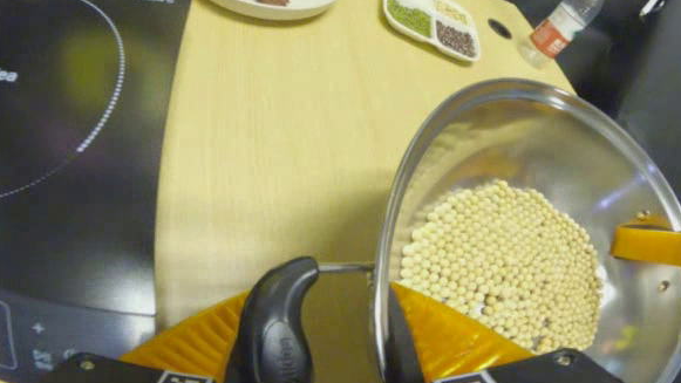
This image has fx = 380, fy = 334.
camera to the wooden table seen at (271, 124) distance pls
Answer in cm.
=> 30.9 centimeters
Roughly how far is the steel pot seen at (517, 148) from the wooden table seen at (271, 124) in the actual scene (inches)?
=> 7.8 inches
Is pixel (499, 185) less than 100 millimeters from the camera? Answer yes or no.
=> no
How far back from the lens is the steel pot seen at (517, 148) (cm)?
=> 23.8 centimeters
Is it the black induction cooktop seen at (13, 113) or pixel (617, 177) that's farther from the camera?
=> pixel (617, 177)
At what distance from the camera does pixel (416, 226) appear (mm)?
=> 208 millimeters
